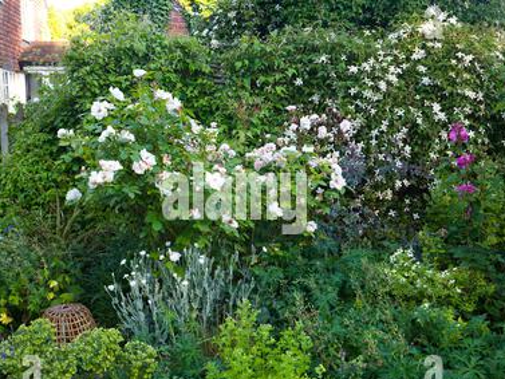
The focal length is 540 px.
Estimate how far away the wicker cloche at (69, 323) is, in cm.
318.0
